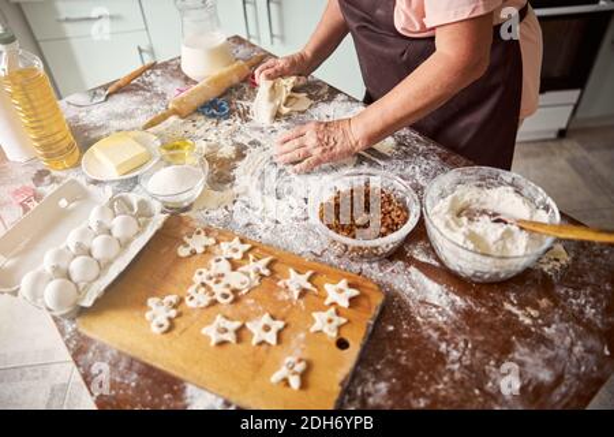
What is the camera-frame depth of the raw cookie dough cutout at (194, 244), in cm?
86.3
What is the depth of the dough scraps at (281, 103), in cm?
122.9
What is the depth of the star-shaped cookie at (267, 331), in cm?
72.7
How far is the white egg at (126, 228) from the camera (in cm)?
84.5
